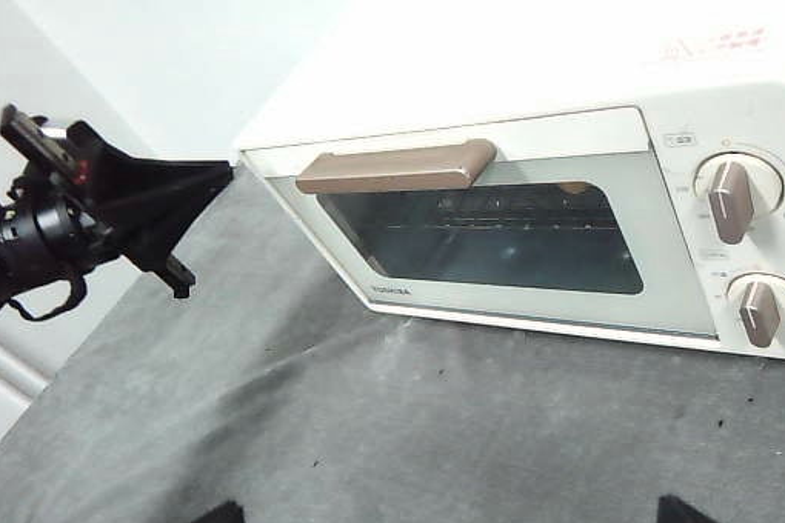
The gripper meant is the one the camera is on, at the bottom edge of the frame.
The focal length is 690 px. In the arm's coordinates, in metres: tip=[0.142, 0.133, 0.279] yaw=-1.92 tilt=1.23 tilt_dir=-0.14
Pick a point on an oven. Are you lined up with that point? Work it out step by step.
Oven: pixel (559, 57)
Spot straight below the gripper: below the image
Offset right in the image ≈ 0.031 m
Offset up in the image ≈ 0.271 m
Image right, in the arm's axes = (cos(yaw), sin(yaw)) = (cos(-1.92), sin(-1.92)) = (-0.342, -0.940)
Image up, in the arm's axes = (-sin(yaw), cos(yaw)) = (0.940, -0.342)
Move = offset right × image right + offset up × image up = 0.031 × (-0.342, -0.940) + 0.271 × (0.940, -0.342) = (0.244, -0.122) m
New position = tip + move = (0.142, 0.133) + (0.244, -0.122) = (0.386, 0.011) m
Length of the move = √(0.244² + (-0.122)²) = 0.273 m
Lined up (within 0.02 m)? 0.273 ≥ 0.02, so no
